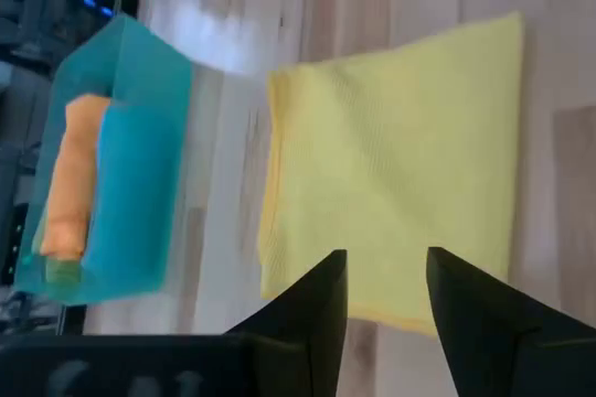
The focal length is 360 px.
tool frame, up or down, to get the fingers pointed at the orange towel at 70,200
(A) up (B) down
B
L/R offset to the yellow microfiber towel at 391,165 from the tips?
Right by 1.0 cm.
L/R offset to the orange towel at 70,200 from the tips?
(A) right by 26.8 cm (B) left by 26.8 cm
B
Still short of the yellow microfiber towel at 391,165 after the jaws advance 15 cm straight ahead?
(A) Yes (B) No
B
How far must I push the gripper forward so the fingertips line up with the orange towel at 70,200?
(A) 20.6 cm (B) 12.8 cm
A
